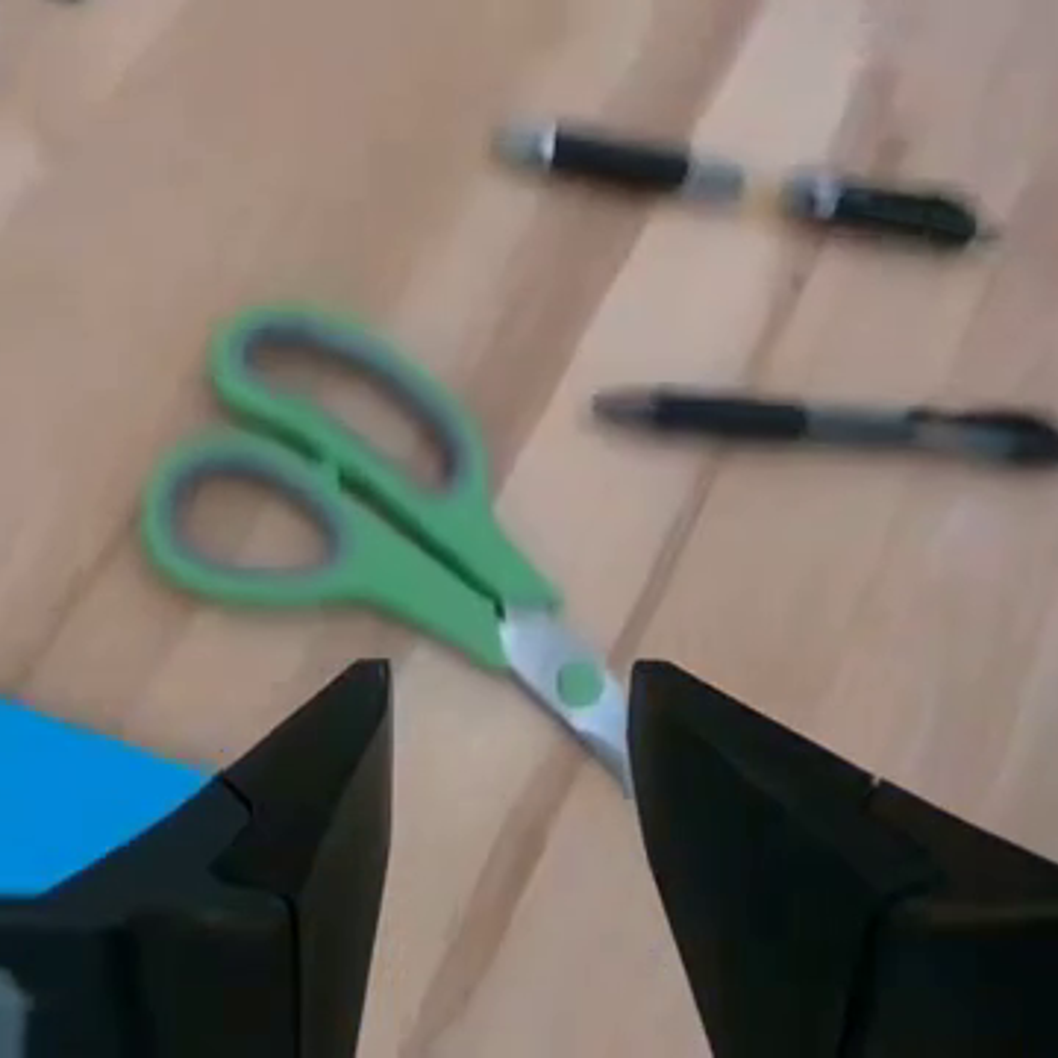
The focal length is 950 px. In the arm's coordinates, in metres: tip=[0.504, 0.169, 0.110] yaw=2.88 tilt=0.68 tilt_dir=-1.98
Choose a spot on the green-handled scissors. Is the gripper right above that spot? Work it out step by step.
Green-handled scissors: pixel (427, 562)
Spot straight below the gripper: (403, 765)
Offset right in the image ≈ 0.004 m
Offset up in the image ≈ 0.044 m
Image right, in the arm's axes = (cos(yaw), sin(yaw)) = (cos(2.88), sin(2.88)) = (-0.966, 0.259)
Image up, in the arm's axes = (-sin(yaw), cos(yaw)) = (-0.259, -0.966)
Move = offset right × image right + offset up × image up = 0.004 × (-0.966, 0.259) + 0.044 × (-0.259, -0.966) = (-0.015, -0.041) m
Goal = tip + move = (0.504, 0.169) + (-0.015, -0.041) = (0.489, 0.128) m
Length of the move = √((-0.015)² + (-0.041)²) = 0.044 m
Lined up (within 0.02 m)? 0.044 ≥ 0.02, so no
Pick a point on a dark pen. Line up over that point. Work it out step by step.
Dark pen: pixel (1003, 436)
Spot straight below the gripper: (403, 765)
Offset right in the image ≈ 0.158 m
Offset up in the image ≈ 0.087 m
Image right, in the arm's axes = (cos(yaw), sin(yaw)) = (cos(2.88), sin(2.88)) = (-0.966, 0.259)
Image up, in the arm's axes = (-sin(yaw), cos(yaw)) = (-0.259, -0.966)
Move = offset right × image right + offset up × image up = 0.158 × (-0.966, 0.259) + 0.087 × (-0.259, -0.966) = (-0.175, -0.043) m
Goal = tip + move = (0.504, 0.169) + (-0.175, -0.043) = (0.329, 0.126) m
Length of the move = √((-0.175)² + (-0.043)²) = 0.180 m
Lined up already (within 0.02 m)? 0.180 ≥ 0.02, so no
